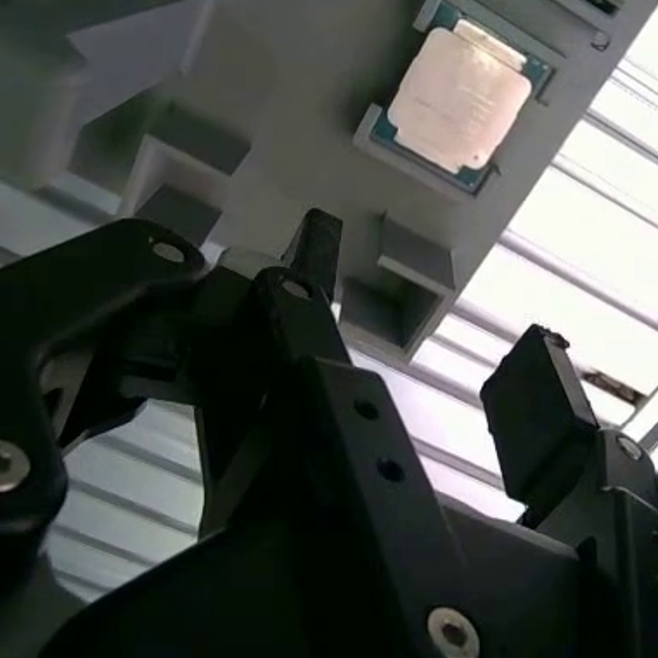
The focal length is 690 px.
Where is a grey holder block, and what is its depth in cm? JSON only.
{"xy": [12, 80], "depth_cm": 13.1}
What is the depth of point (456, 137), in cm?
25.5
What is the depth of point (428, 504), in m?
0.076
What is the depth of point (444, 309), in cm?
26.5
